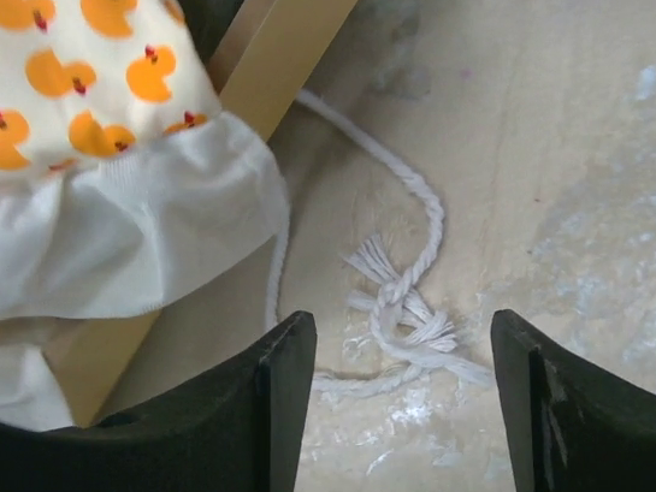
The distance from the camera to the surface at column 438, row 138 is 25.1cm.
From where the picture was taken, the surface at column 31, row 294 is about 17.8cm away.
From where the picture was taken, the surface at column 29, row 355 is about 21.2cm away.
The surface at column 305, row 162 sits 27.6cm from the camera.
